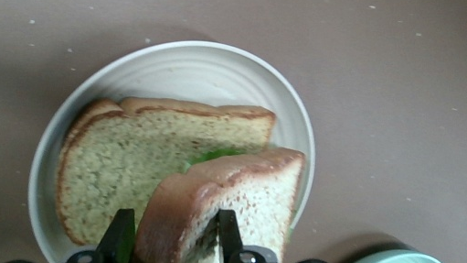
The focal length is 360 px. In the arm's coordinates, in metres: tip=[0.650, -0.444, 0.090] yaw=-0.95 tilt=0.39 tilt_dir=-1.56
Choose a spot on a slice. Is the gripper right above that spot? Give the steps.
Slice: at (121, 147)
Where the gripper would land: (176, 229)
Gap right in the image: about -0.016 m
Gap up in the image: about 0.009 m
Image right, in the arm's axes = (cos(yaw), sin(yaw)) = (cos(-0.95), sin(-0.95)) = (0.582, -0.813)
Image up, in the arm's axes = (-sin(yaw), cos(yaw)) = (0.813, 0.582)
Move = gap right * image right + gap up * image up = -0.016 * (0.582, -0.813) + 0.009 * (0.813, 0.582) = (-0.002, 0.018) m
Goal = tip + move = (0.650, -0.444) + (-0.002, 0.018) = (0.648, -0.426) m
Distance to move = sqrt((-0.002)^2 + 0.018^2) = 0.018 m
Lined up (within 0.02 m)? 0.018 < 0.02, so yes
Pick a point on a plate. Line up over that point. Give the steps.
Plate: at (217, 74)
Where the gripper would land: (176, 229)
Gap right in the image: about 0.058 m
Gap up in the image: about 0.046 m
Image right, in the arm's axes = (cos(yaw), sin(yaw)) = (cos(-0.95), sin(-0.95)) = (0.582, -0.813)
Image up, in the arm's axes = (-sin(yaw), cos(yaw)) = (0.813, 0.582)
Move = gap right * image right + gap up * image up = 0.058 * (0.582, -0.813) + 0.046 * (0.813, 0.582) = (0.071, -0.020) m
Goal = tip + move = (0.650, -0.444) + (0.071, -0.020) = (0.721, -0.464) m
Distance to move = sqrt(0.071^2 + (-0.020)^2) = 0.074 m
Lined up before the move (within 0.02 m)? 0.074 >= 0.02, so no
